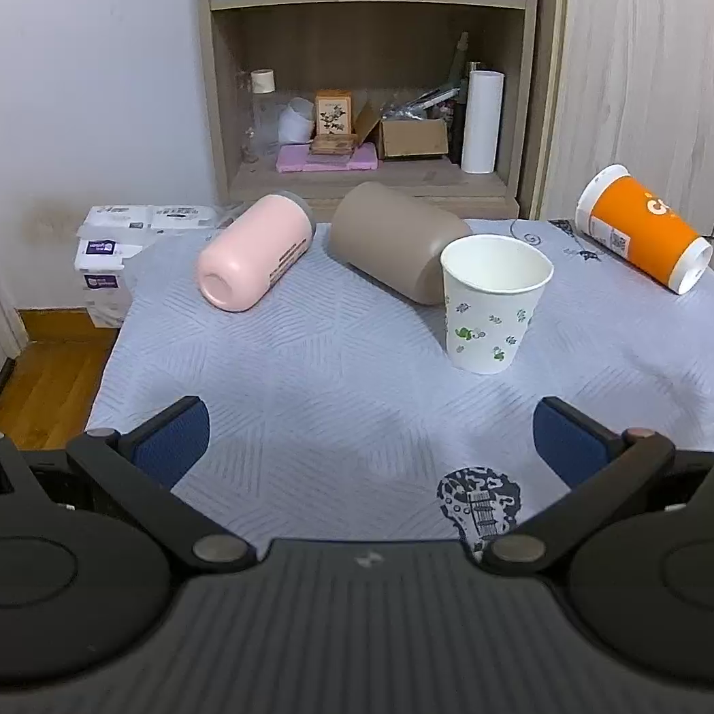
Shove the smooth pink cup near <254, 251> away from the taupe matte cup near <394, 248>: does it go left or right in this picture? left
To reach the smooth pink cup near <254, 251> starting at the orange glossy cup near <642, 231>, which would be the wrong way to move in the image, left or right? right
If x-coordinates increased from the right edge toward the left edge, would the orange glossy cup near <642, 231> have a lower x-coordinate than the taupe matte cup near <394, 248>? yes
